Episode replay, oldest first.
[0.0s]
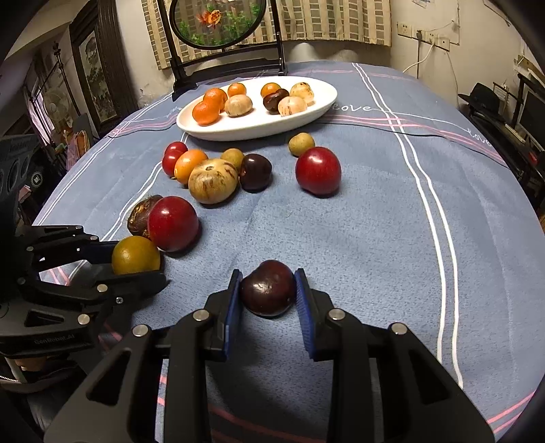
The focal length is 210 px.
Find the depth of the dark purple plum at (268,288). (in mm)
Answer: 102 mm
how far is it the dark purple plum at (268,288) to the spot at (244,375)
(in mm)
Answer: 52 mm
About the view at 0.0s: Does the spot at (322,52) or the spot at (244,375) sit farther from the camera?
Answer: The spot at (322,52)
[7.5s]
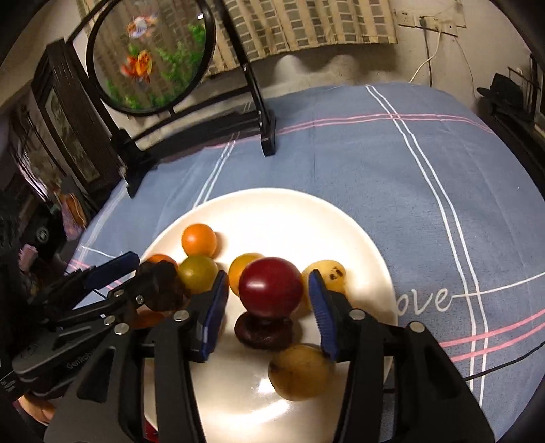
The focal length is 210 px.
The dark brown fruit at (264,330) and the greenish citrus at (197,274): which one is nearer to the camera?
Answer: The dark brown fruit
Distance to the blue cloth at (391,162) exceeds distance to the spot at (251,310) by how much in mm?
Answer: 95 mm
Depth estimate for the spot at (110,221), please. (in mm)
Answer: 366 mm
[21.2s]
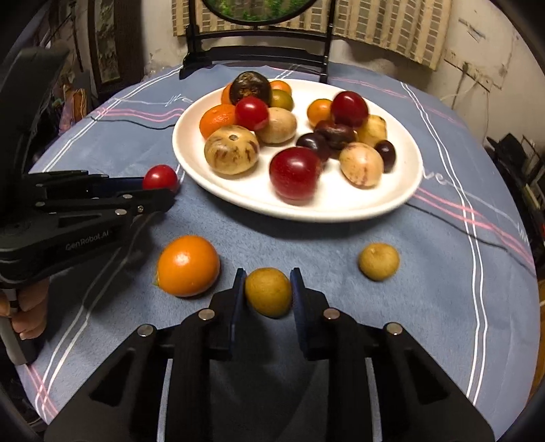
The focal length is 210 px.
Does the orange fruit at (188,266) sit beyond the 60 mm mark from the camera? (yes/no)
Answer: Yes
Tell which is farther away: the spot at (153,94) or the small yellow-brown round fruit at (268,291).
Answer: The spot at (153,94)
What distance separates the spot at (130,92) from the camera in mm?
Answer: 330 mm
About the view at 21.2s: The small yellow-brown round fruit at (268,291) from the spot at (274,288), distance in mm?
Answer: 3 mm
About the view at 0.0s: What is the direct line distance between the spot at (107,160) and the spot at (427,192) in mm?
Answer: 508 mm
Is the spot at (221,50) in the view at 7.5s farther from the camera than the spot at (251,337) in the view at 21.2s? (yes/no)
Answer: Yes
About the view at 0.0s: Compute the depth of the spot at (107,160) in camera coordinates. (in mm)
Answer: 316 mm
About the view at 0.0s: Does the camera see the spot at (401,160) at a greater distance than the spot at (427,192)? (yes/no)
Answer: Yes
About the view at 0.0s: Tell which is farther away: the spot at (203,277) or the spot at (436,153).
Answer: The spot at (436,153)
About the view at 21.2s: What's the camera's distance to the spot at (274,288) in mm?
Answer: 102 mm
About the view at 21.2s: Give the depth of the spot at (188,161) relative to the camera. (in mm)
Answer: 149 mm
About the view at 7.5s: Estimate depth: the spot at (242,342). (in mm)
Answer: 124 mm
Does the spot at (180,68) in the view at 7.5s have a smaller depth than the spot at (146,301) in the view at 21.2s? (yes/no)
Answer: No
